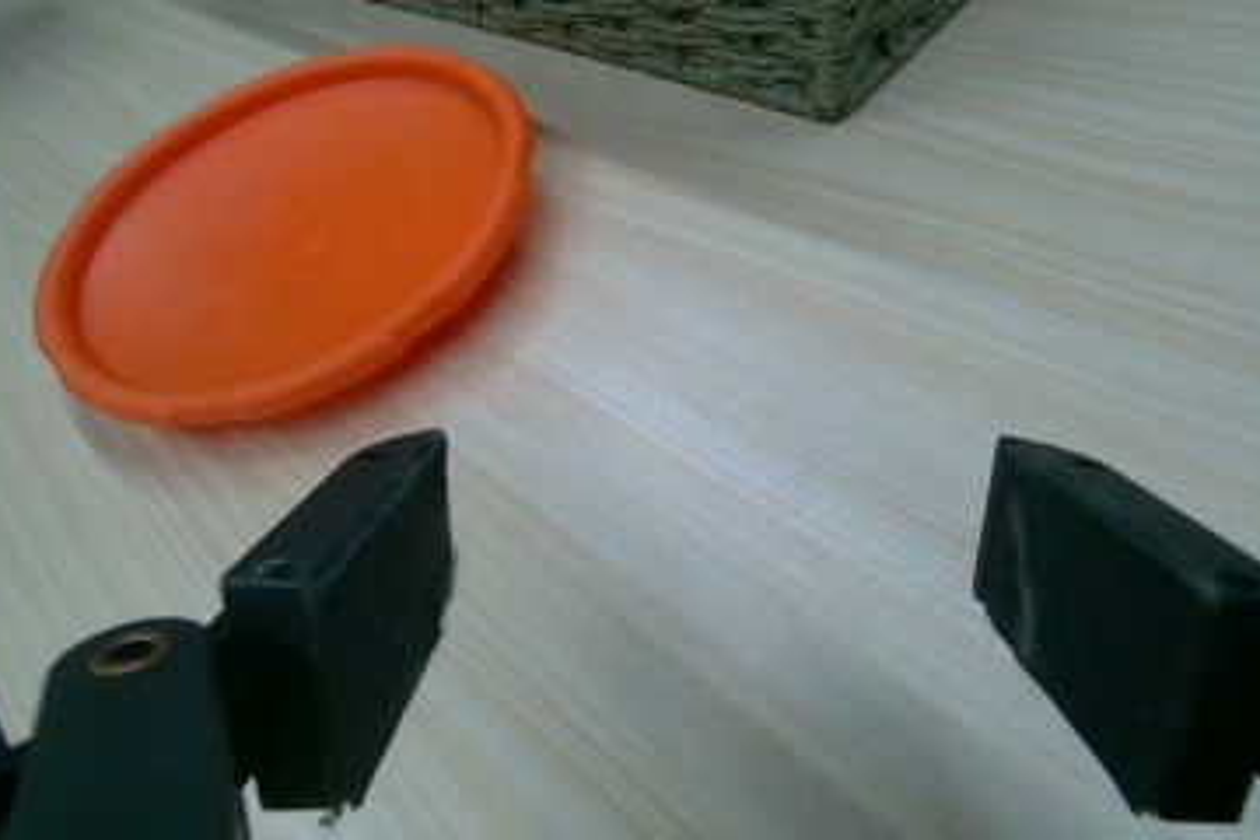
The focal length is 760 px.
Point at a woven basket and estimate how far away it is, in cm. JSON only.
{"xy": [796, 57], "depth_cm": 21.1}
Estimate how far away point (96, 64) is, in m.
0.377
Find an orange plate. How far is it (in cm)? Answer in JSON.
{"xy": [299, 229], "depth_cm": 23.9}
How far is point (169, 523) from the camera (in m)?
0.186
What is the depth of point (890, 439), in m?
0.157
